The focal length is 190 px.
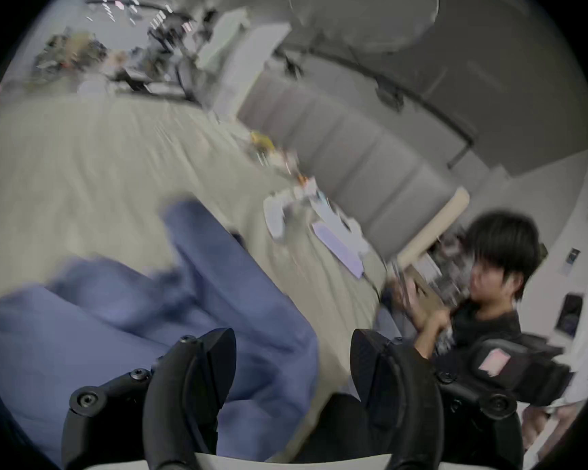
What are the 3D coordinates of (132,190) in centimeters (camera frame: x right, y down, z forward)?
(-26.0, -7.6, 23.6)

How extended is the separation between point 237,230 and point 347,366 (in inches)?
11.65

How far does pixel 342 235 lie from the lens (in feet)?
2.025

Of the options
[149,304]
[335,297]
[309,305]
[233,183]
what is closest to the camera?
[149,304]

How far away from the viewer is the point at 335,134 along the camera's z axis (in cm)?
69.2

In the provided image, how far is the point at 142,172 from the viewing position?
0.275 metres

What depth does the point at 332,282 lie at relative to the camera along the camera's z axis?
0.397 meters

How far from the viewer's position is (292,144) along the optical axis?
799 millimetres

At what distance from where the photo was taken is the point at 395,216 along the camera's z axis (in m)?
0.613

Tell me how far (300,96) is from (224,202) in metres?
0.703

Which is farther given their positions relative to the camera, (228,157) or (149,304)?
(228,157)

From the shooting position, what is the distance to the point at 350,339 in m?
0.296

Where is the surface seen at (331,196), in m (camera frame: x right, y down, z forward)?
(0.147, -0.153, 0.738)

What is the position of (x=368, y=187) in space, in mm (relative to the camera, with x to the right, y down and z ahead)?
(269, -176, 655)

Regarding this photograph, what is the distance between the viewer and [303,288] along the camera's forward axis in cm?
32.9

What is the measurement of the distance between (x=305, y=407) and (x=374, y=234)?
627 mm

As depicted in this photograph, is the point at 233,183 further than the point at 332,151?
No

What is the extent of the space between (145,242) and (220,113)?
10.627 feet

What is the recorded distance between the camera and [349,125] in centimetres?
65.9

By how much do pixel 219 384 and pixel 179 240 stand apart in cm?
14.9

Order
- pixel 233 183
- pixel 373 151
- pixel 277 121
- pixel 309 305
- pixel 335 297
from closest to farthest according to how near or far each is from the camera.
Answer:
pixel 309 305
pixel 335 297
pixel 233 183
pixel 373 151
pixel 277 121

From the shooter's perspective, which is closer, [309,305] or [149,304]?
[149,304]

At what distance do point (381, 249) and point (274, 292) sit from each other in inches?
22.85
